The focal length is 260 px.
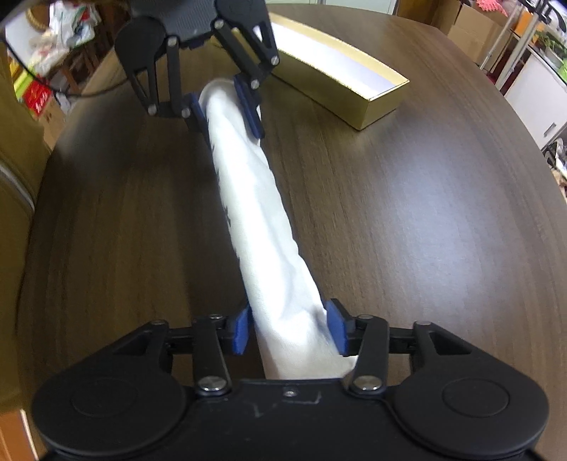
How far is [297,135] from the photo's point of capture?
0.976ft

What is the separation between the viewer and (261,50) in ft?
0.668

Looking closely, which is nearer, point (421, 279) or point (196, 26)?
point (196, 26)

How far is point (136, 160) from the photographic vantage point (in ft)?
0.903

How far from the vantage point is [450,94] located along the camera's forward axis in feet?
1.204

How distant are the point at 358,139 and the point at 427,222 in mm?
129

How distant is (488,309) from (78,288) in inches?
17.68

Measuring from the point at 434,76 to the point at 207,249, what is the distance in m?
0.513

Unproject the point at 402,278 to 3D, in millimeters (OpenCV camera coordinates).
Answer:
(110, 31, 242)

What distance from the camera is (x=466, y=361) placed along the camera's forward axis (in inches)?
2.40

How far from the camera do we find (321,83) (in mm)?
283

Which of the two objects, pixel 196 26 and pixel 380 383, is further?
pixel 196 26

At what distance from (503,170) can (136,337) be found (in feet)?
1.587

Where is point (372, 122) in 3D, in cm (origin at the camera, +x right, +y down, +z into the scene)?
(10.9, -16.0, 30.9)

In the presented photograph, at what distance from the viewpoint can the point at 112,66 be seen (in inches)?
14.16

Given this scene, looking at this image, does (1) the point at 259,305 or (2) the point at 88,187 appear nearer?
(1) the point at 259,305

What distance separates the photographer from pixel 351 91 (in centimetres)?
26.2

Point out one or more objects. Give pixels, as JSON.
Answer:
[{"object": "bag", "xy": [262, 220]}]
